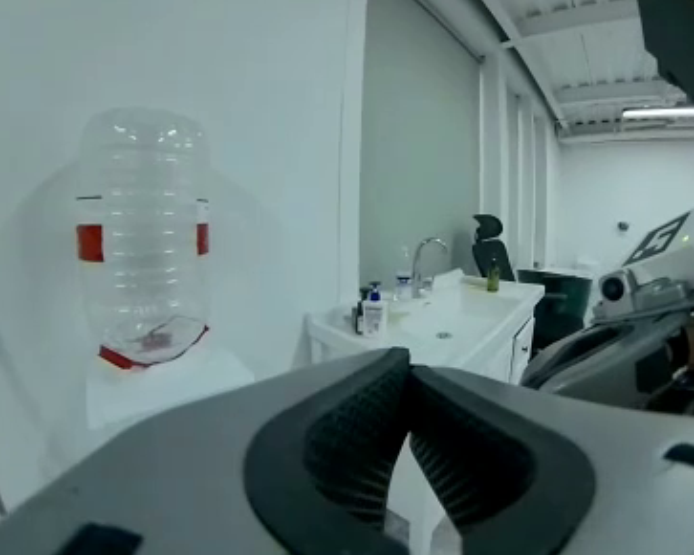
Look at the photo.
Depth of the dispenser at pixel [161, 385] from the viewer (m)? Digits only. Answer "N/A" if you can't see it.
0.49
What is the Euclidean distance between the spot at [159, 402] and the spot at [478, 180] (m)? Digits only.
2.39
